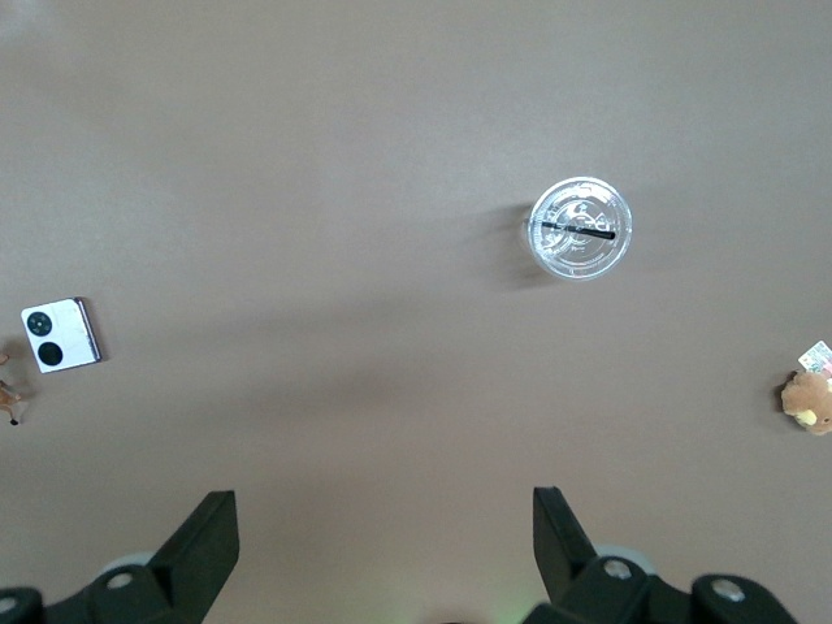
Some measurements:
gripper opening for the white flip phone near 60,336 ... 8.0 cm
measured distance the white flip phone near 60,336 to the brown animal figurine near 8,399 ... 12.1 cm
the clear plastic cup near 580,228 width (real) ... 9.9 cm
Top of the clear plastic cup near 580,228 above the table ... 17.4 cm
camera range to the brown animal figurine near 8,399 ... 65.2 cm
